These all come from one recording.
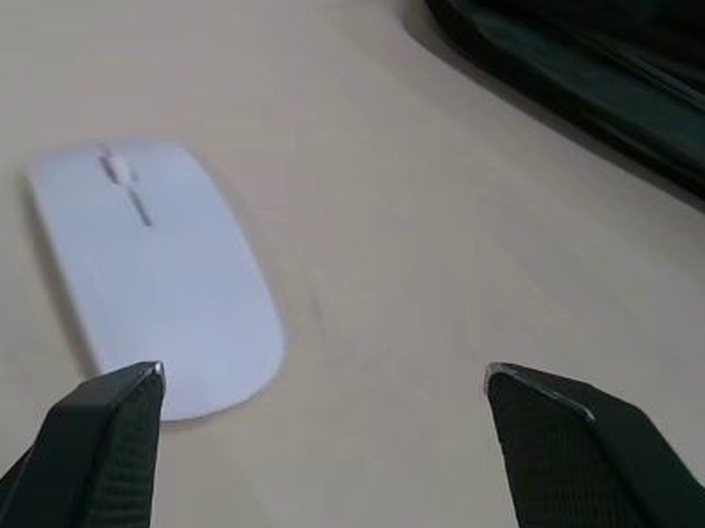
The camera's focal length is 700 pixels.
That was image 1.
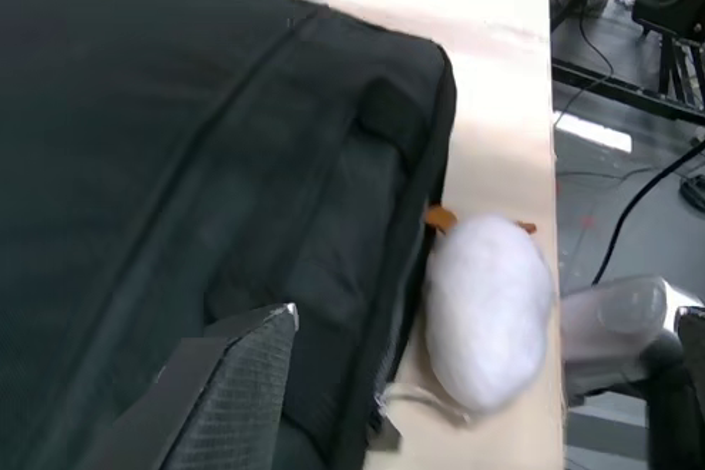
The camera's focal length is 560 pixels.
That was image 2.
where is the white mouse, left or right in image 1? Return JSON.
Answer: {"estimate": "left"}
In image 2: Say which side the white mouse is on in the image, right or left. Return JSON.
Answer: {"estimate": "right"}
